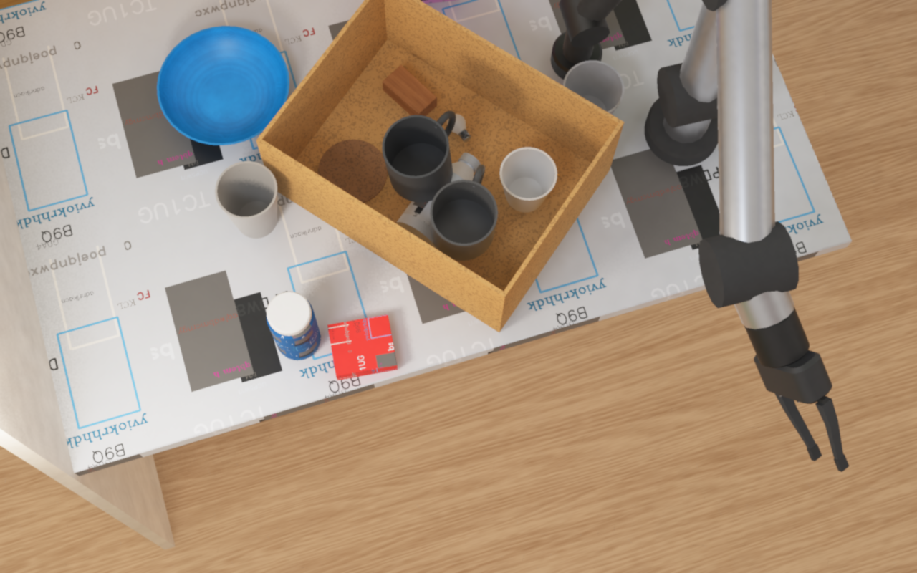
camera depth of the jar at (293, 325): 1.79 metres
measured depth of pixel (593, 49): 2.03 metres
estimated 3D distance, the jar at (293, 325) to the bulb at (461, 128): 0.42 metres
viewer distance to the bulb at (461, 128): 2.00 metres
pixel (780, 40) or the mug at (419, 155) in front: the mug at (419, 155)
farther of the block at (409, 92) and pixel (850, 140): pixel (850, 140)
